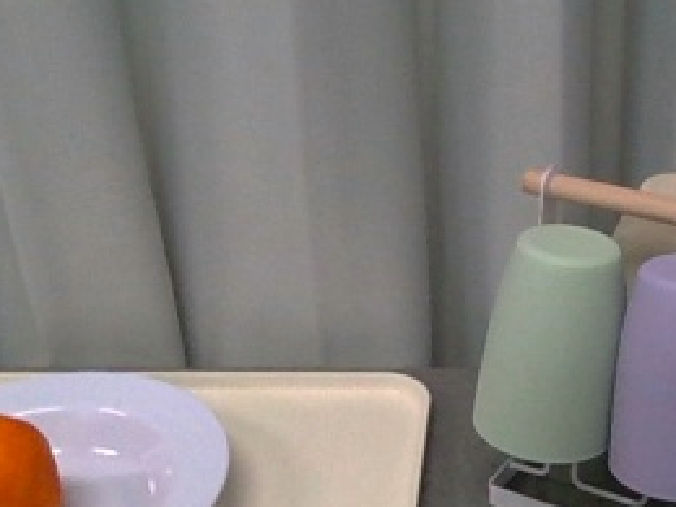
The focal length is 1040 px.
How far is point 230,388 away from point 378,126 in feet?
0.683

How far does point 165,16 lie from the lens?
0.670 meters

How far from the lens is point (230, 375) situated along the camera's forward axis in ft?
2.391

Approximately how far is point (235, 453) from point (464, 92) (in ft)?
0.892

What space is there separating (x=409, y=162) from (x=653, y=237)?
0.201m

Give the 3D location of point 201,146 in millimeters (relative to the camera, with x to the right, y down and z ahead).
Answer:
(-85, -67, 697)

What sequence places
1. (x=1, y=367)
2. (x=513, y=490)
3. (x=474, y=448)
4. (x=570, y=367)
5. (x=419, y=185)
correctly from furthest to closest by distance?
(x=1, y=367) > (x=419, y=185) > (x=474, y=448) > (x=513, y=490) > (x=570, y=367)

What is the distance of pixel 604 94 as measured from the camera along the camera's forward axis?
26.45 inches

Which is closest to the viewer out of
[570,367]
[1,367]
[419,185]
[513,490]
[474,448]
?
[570,367]

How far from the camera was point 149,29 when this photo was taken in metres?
0.680

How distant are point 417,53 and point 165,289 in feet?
0.794

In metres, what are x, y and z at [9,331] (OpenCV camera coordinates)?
(-0.235, 0.059, 0.787)

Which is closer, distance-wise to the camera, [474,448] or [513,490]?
[513,490]

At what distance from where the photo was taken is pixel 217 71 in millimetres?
669

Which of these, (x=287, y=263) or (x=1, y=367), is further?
(x=1, y=367)

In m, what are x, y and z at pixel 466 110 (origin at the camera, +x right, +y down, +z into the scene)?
(0.084, -0.091, 0.676)

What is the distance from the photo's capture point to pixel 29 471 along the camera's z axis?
0.561 meters

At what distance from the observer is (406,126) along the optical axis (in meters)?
0.681

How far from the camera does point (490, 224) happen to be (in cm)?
69.7

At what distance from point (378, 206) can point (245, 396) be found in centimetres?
15.9

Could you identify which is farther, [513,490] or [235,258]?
[235,258]

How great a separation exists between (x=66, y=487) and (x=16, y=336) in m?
0.183

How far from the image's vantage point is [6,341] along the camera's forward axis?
790 millimetres
